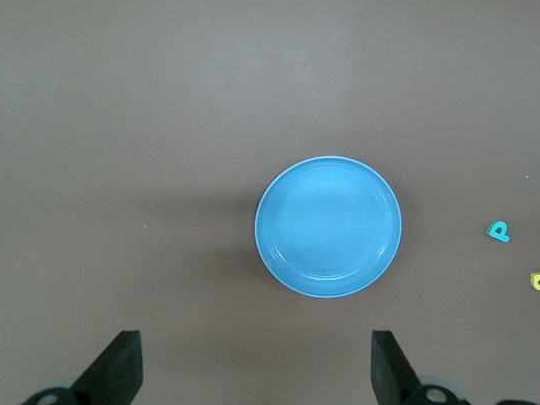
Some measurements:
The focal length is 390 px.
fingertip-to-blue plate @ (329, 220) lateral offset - Right by 7.5 cm
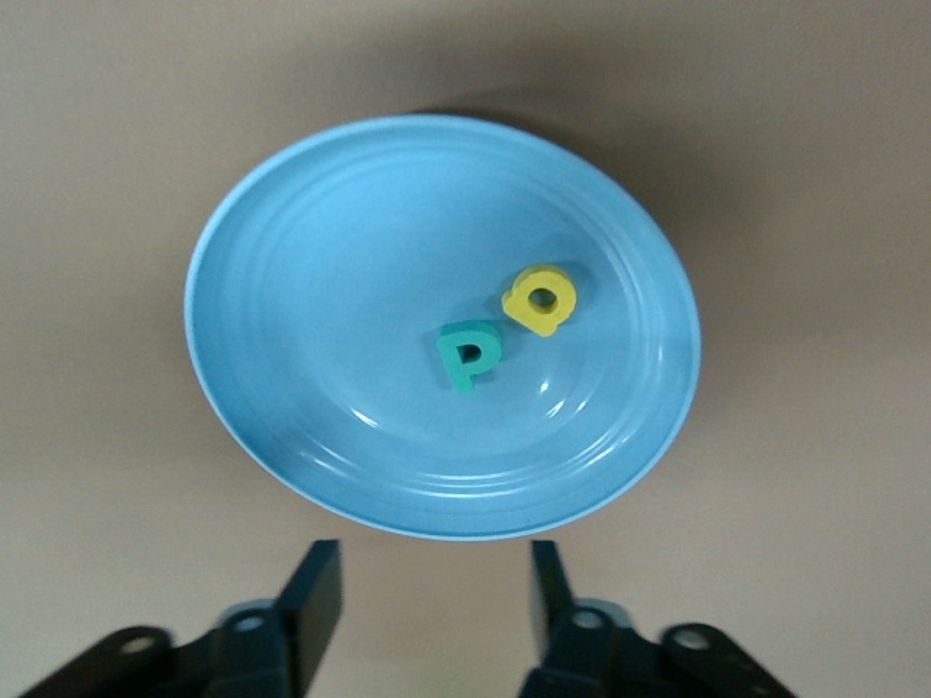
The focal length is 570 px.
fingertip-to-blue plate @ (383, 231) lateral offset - Left by 2.1 cm
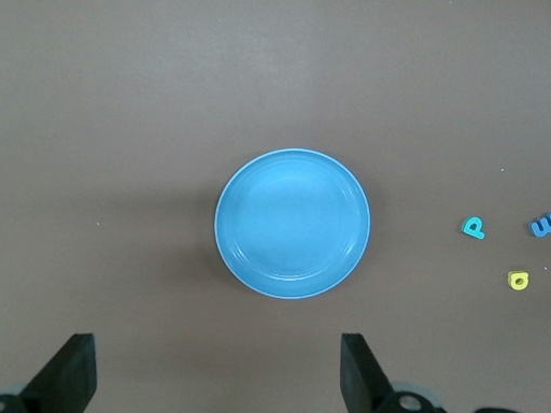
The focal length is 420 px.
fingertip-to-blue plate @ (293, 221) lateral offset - Right by 7.2 cm
